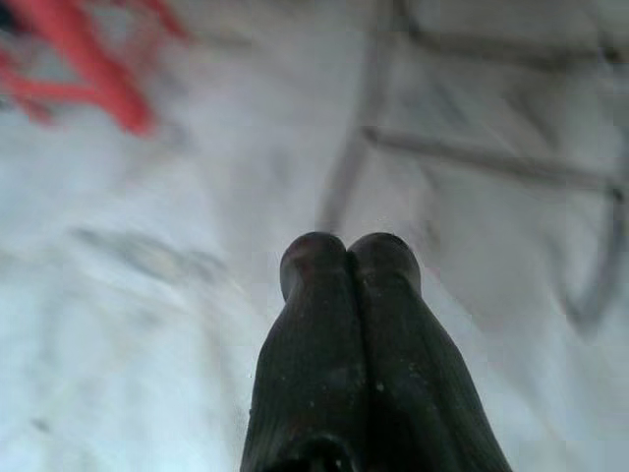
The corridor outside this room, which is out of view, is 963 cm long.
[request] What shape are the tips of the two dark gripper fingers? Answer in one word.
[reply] Rounded
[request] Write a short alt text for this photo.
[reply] A dark two-fingered gripper held over a pale floor, with blurry red and grey frames nearby.
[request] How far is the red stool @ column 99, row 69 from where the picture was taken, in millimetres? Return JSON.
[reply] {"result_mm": 770}
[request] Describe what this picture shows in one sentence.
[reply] Two dark gripper fingers are pressed together above a pale, mottled floor, with a blurry red object at the top left and thin grey bars at the top right.
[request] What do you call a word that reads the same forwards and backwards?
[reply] A word that reads the same in both directions is called a palindrome.
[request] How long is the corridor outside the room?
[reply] The corridor is 963 cm long.
